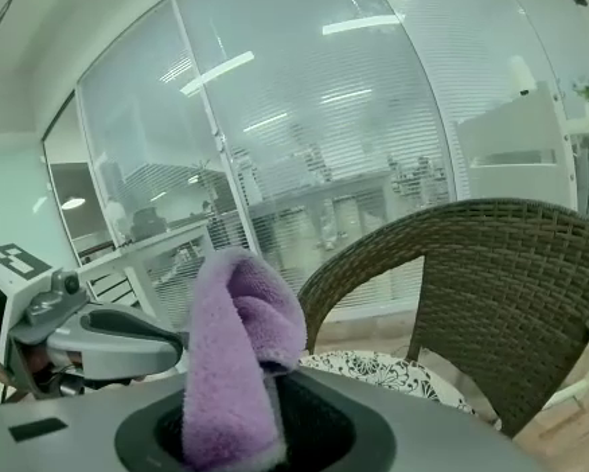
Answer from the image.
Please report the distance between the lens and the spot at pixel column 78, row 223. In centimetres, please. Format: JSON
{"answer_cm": 168.3}
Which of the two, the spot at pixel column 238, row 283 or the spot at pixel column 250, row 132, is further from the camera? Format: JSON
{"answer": "spot at pixel column 250, row 132"}
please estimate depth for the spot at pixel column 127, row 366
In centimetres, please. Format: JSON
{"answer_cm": 9.7}
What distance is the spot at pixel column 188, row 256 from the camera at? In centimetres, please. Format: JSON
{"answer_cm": 115.3}
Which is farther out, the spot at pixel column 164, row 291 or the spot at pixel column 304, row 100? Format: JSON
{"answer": "spot at pixel column 164, row 291"}
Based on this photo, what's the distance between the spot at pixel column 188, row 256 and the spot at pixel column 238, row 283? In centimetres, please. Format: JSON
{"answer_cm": 123.6}
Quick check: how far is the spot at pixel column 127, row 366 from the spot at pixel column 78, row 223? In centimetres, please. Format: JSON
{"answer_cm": 298.6}
